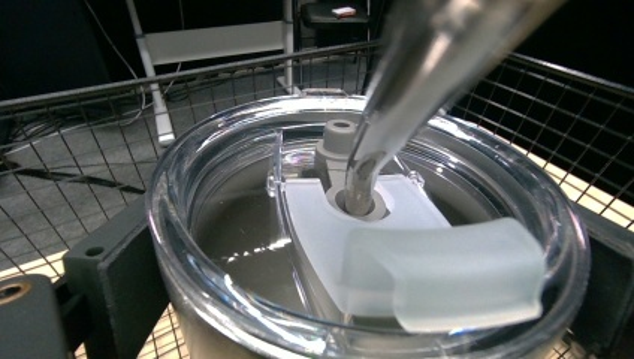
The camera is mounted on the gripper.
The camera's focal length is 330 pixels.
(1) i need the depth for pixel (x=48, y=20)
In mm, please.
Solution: 1215
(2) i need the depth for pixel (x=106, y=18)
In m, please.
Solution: 1.454
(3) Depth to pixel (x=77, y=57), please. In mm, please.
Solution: 1297
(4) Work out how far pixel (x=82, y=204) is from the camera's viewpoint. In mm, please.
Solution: 1234
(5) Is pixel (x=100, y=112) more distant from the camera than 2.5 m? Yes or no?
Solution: no
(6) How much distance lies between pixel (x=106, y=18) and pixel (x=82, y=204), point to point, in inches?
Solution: 33.5
